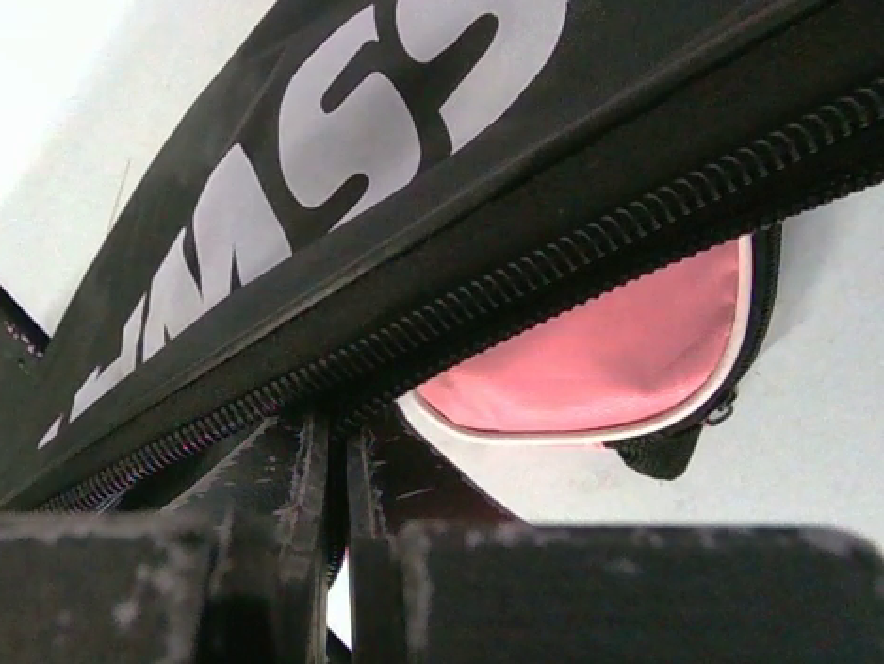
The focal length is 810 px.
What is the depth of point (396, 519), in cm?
7.9
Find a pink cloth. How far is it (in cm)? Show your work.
Position in the image: (602, 368)
Edges: (465, 428), (736, 309)
Apparent span = sqrt((736 - 465)**2 + (428 - 309)**2) = 296 px
Real span ~ 7.6 cm
Depth = focal length * real span / apparent span = 810 * 7.6 / 296 = 20.8 cm
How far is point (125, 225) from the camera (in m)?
0.250
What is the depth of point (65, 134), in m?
0.293
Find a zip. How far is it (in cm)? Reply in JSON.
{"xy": [385, 363], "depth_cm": 10.7}
